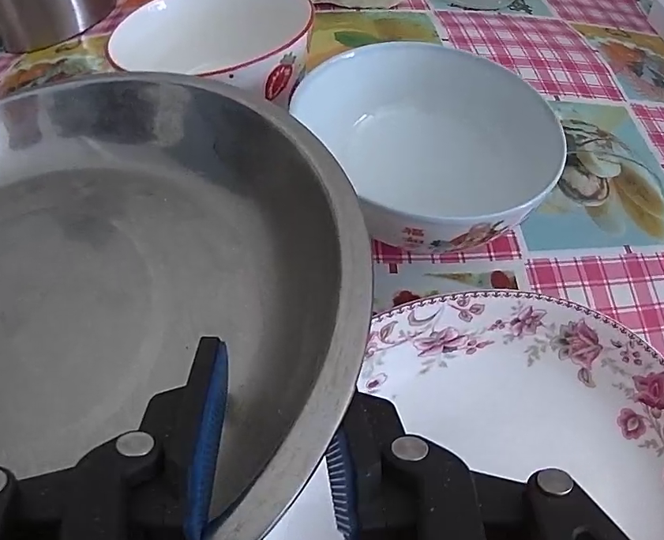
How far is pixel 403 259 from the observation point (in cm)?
21.6

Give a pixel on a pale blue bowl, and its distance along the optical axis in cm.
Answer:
[429,135], 22.1 cm

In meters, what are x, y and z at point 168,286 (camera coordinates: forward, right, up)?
(0.150, -0.052, -0.006)

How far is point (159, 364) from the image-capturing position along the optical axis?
136mm

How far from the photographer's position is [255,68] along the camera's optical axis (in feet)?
0.670

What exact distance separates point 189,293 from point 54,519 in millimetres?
94

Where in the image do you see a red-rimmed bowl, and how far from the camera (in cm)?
[214,37], 27.0 cm

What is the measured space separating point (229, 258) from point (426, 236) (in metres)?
0.068

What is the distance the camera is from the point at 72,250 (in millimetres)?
159

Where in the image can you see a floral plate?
[532, 459]

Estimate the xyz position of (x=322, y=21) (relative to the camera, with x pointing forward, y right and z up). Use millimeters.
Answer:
(336, -3, 188)

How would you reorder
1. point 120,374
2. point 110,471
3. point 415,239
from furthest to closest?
point 415,239, point 120,374, point 110,471

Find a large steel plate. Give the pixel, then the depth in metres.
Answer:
(67, 295), 0.148 metres

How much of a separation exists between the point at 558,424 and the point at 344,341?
0.112 meters

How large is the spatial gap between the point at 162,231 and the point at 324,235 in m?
0.065

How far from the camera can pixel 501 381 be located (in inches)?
6.80

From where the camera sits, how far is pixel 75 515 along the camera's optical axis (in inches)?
2.25

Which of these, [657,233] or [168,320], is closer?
[168,320]

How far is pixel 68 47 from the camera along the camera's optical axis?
34.9 cm

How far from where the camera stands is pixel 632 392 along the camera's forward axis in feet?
0.513

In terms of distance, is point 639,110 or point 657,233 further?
point 639,110
